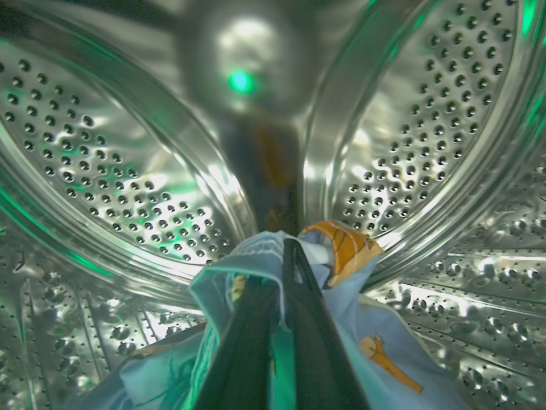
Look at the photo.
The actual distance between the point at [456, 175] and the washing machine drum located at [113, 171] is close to 0.354 m.
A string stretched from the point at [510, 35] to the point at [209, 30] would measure 0.252 m.
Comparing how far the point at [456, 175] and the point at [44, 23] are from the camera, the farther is the point at [456, 175].
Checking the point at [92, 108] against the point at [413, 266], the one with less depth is the point at [92, 108].
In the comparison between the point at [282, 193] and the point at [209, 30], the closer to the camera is the point at [209, 30].
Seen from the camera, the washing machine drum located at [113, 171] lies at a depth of 0.290 m.
